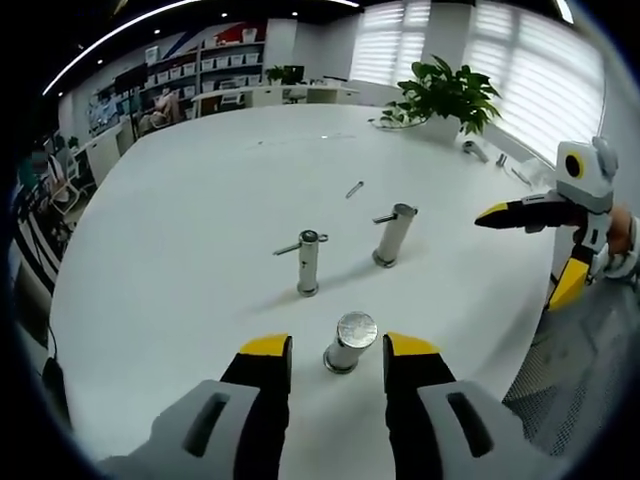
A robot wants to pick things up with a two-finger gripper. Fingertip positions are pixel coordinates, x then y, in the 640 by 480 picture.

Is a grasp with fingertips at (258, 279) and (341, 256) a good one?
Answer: Yes

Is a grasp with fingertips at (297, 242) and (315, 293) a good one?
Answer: Yes

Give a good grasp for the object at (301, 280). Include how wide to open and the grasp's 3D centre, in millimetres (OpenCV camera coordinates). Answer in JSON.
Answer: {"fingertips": [[296, 239], [327, 295]], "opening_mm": 58, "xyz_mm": [-18, 16, 159]}

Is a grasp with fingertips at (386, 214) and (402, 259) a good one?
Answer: Yes

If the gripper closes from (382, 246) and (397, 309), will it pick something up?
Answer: No

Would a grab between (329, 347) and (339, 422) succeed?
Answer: No

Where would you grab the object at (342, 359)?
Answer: [[340, 313], [351, 384]]

